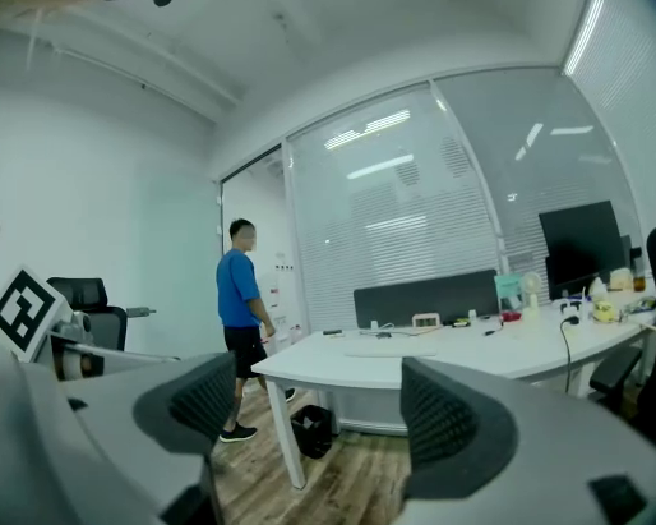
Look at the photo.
(1) Which is further into the scene, the spot at pixel <266, 252> or the spot at pixel <332, 101>?
Solution: The spot at pixel <266, 252>.
(2) How far is the spot at pixel <135, 286> away from the spot at pixel <167, 349>? (in metres)
Solution: 0.55 m.
(3) Tell me the distance from the viewpoint to the spot at pixel <340, 290>. (in metres)
Solution: 1.24 m.
(4) If I'm looking through this camera, how far away is the spot at pixel <135, 286>? (in metres)
Solution: 1.05 m.
(5) How far does the spot at pixel <446, 369> lie from the point of view of this shot? (in metres)
Solution: 0.07 m.
(6) What depth does the camera see the spot at pixel <364, 198> at? (in metres)
Solution: 1.23 m.
(7) Along the viewing direction, how far away is the spot at pixel <167, 349>? (in metres)
Solution: 1.15 m.
(8) Estimate the true distance between the spot at pixel <340, 290> and the spot at pixel <332, 101>. (in metres)
Solution: 1.55 m.
